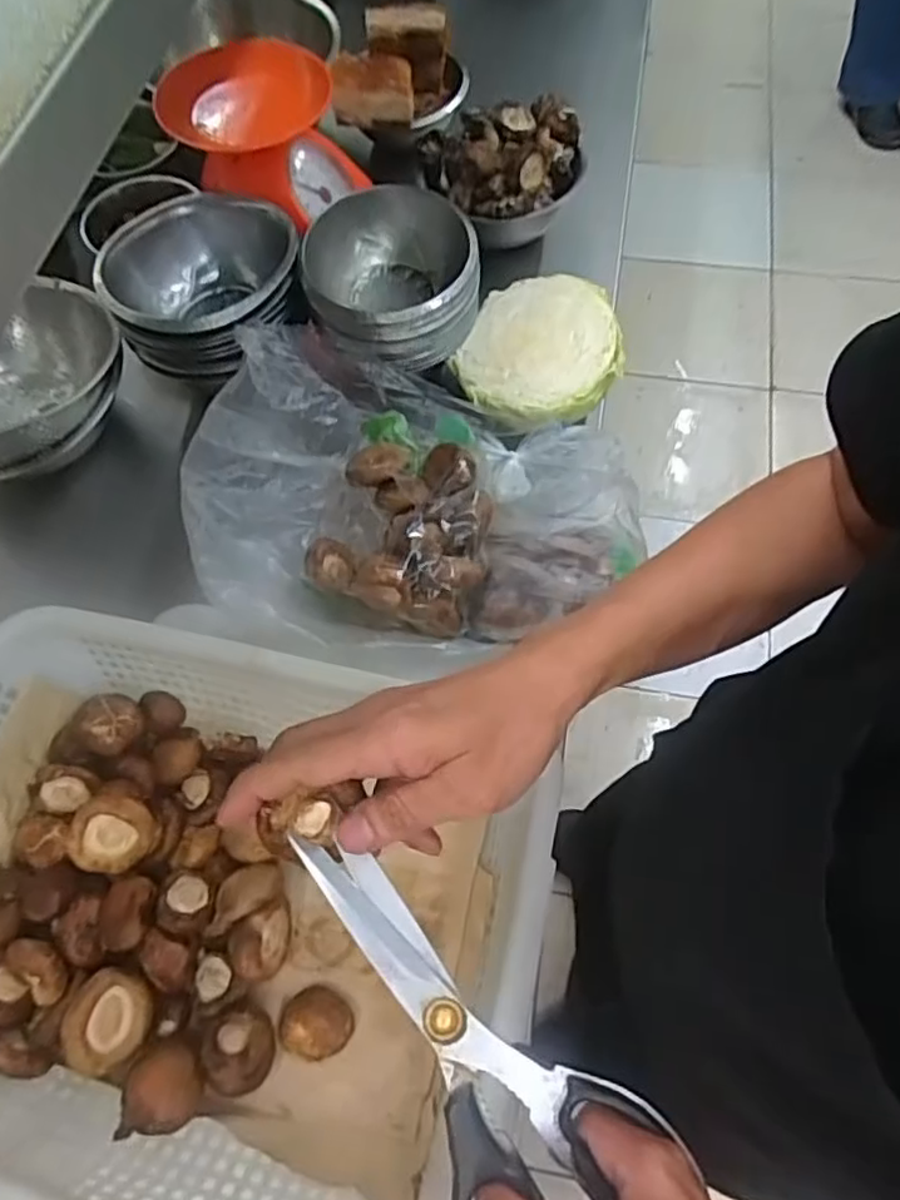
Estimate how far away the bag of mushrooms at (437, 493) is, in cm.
58.9
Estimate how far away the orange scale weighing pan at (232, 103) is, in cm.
71.6
